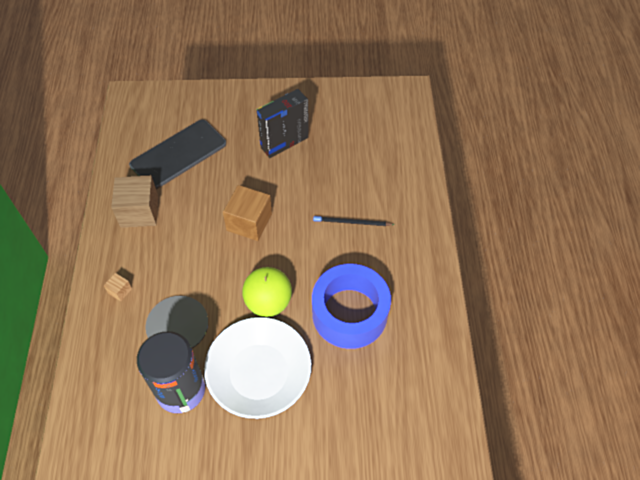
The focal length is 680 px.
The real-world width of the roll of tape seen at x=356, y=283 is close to 105 mm.
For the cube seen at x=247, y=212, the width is 70 mm.
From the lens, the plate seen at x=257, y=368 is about 922 mm away.
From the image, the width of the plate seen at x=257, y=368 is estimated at 140 mm.
